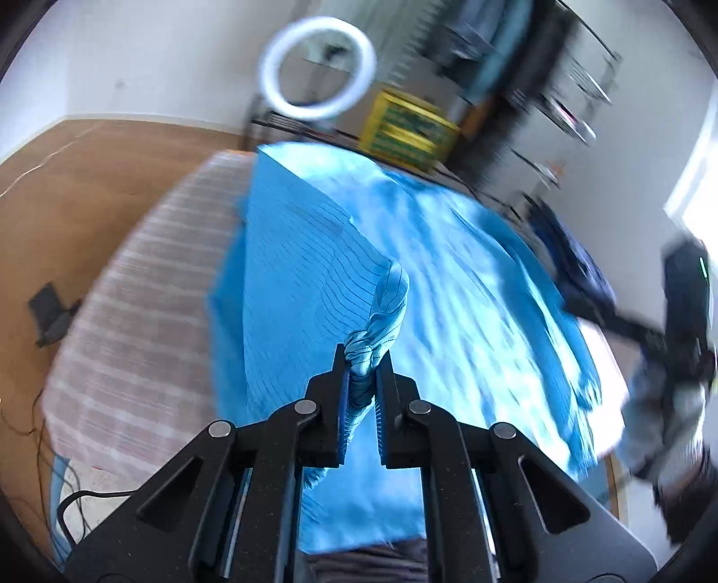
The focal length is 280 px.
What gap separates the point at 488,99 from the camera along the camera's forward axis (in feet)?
2.780

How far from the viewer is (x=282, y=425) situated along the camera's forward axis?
0.214ft

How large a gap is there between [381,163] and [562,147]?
1103mm

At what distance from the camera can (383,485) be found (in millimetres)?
192

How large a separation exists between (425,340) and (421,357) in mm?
27

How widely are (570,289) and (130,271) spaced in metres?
0.809

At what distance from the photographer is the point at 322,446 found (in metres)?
0.063

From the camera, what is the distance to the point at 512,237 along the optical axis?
2.027 feet

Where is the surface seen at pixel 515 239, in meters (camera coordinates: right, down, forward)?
(0.389, -0.115, 0.613)

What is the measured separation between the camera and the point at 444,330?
34.8 cm

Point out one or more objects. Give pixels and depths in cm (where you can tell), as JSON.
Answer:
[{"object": "sleeve", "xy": [305, 278]}, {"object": "pale striped cover", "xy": [135, 314], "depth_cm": 22.3}]

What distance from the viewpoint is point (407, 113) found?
2.962ft

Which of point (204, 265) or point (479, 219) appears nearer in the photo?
point (204, 265)

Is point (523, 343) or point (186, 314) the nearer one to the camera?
point (186, 314)

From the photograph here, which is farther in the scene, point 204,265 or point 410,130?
point 410,130

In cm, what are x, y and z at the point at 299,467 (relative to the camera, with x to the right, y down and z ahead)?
(-1.5, 4.4, 5.5)

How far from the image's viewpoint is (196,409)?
0.625 feet

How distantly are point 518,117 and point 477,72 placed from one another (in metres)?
0.232
